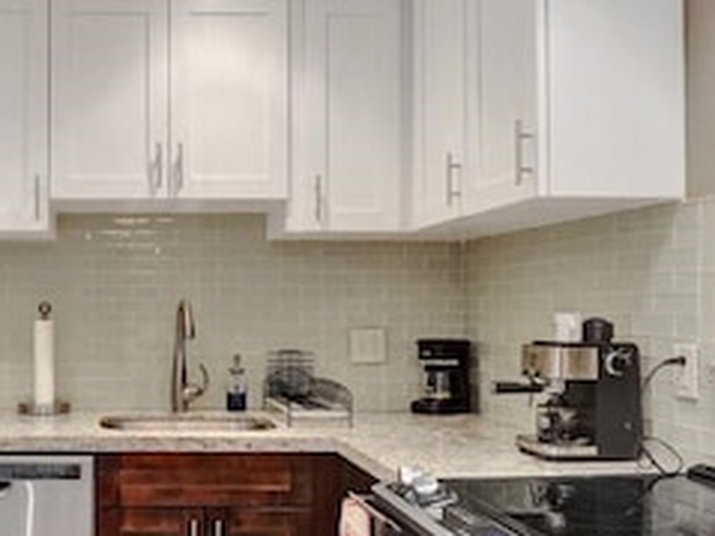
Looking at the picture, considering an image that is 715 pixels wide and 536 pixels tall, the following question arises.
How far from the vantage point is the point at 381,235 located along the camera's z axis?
9.93ft

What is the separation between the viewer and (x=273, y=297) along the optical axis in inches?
126

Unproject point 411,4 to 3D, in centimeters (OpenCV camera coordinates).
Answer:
(14, -82, 300)

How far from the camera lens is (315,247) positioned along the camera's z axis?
325 centimetres

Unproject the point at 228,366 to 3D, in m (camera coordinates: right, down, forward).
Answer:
(-0.46, 0.34, 3.15)

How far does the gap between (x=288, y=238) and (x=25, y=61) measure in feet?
3.40

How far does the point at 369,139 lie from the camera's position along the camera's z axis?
2.99m

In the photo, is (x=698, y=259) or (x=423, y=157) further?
(x=423, y=157)

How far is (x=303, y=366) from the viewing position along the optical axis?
127 inches

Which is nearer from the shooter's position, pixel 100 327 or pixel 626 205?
pixel 626 205

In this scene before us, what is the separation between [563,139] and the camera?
7.13 ft

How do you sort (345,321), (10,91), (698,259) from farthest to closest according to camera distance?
(345,321) > (10,91) > (698,259)

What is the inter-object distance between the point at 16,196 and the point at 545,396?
5.33 feet

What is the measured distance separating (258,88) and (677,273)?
1329 mm

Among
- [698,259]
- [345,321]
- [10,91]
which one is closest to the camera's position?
[698,259]

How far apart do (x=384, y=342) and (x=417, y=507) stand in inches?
61.5

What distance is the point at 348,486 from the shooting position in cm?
250

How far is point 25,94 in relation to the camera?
2.70 metres

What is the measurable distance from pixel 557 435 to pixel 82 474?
121 cm

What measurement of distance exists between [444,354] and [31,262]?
1.46 meters

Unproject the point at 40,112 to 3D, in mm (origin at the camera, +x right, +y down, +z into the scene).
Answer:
(-987, -491, 2712)

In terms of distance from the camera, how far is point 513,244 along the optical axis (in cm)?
307

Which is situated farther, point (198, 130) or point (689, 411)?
point (198, 130)
